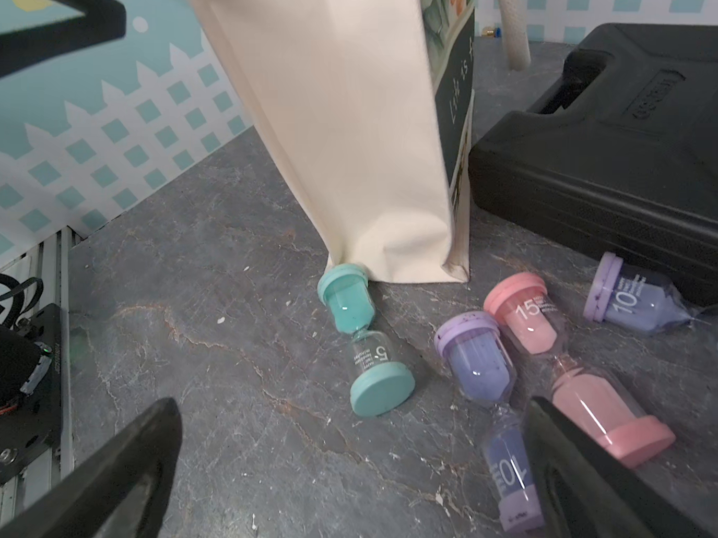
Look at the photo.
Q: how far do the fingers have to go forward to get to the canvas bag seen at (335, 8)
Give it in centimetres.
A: 15.5 centimetres
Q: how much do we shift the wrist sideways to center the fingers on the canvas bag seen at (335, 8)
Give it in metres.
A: Left: 0.012 metres
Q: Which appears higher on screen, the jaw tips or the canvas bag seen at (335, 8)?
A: The canvas bag seen at (335, 8)
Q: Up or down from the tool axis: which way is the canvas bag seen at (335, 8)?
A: Up
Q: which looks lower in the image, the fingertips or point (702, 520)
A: Point (702, 520)
